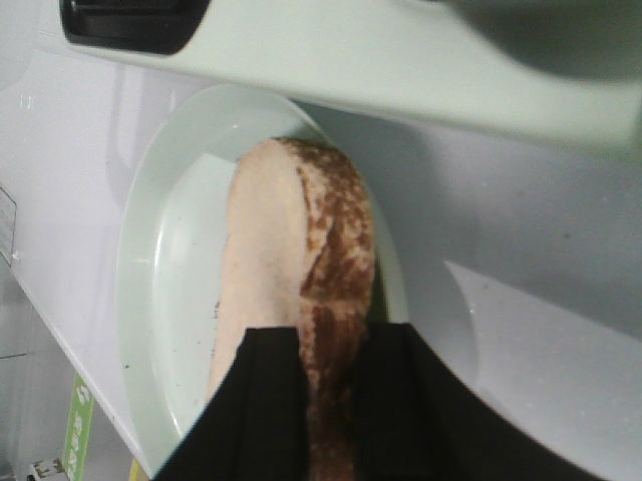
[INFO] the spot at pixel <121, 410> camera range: 309 mm
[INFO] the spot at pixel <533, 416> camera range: 128 mm
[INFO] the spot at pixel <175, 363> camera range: 253 mm
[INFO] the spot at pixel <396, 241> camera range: 157 mm
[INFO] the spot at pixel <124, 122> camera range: 314 mm
